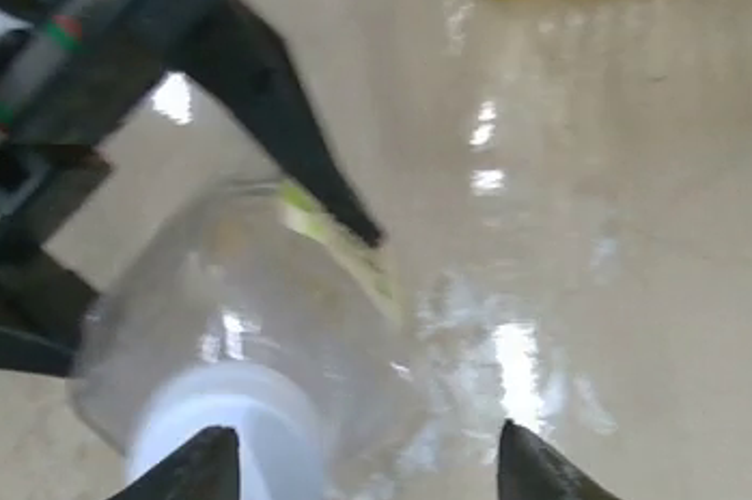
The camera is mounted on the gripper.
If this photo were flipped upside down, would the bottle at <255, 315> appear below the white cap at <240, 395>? yes
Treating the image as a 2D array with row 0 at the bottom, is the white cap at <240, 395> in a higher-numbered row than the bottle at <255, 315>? no
